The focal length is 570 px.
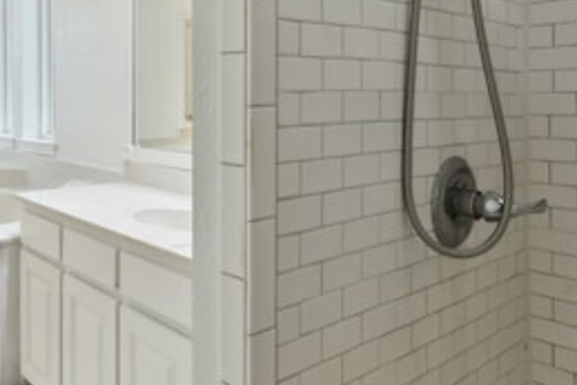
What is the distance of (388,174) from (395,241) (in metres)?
0.13

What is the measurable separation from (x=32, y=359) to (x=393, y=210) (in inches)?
71.2

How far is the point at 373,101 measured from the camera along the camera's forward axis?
41.2 inches

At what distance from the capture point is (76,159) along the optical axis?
3.01 m

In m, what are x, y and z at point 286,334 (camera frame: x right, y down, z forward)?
(-0.02, 0.21, 0.93)

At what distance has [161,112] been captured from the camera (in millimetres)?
2528

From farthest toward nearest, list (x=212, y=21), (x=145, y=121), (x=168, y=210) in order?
(x=145, y=121), (x=168, y=210), (x=212, y=21)

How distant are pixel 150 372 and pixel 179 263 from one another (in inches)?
14.8

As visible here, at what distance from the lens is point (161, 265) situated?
1.61m

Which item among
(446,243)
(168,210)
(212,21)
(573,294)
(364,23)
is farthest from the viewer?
(168,210)

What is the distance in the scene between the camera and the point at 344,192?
101cm

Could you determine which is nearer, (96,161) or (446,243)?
(446,243)

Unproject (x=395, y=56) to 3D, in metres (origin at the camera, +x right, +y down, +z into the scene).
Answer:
(0.18, -0.25, 1.09)

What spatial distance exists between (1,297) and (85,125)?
3.39 ft

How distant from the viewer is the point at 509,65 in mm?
1490

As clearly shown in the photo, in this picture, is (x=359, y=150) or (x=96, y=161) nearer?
(x=359, y=150)

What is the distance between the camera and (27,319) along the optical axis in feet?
7.45

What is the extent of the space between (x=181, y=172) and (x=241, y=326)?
1.65 metres

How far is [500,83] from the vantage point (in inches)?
57.3

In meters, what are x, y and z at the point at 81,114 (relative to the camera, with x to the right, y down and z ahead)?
(-1.14, -0.42, 2.94)

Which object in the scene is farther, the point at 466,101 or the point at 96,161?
the point at 96,161

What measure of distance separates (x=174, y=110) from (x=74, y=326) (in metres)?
1.01

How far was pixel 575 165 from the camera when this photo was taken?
1.57 meters
